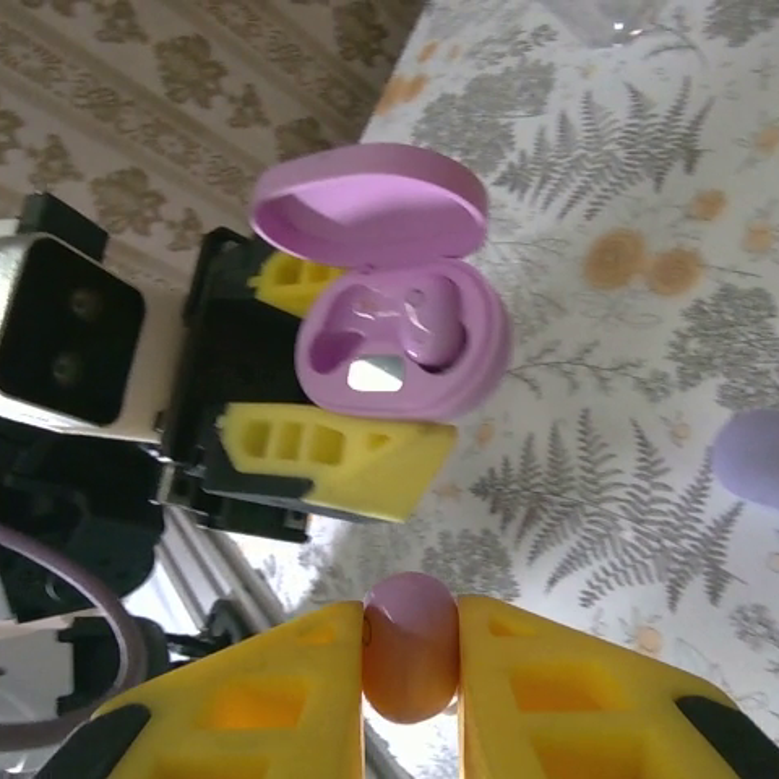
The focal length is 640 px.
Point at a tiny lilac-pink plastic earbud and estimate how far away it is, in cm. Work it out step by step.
Location: (413, 641)
Edge pixels: (410, 573), (410, 723)
Apparent size = 723 - 573 = 150 px
Physical size ~ 2.0 cm
Depth = focal length * physical size / apparent size = 640 * 2.0 / 150 = 8.5 cm
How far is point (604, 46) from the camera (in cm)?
43.5
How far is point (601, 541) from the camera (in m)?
0.324
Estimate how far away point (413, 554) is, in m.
0.413
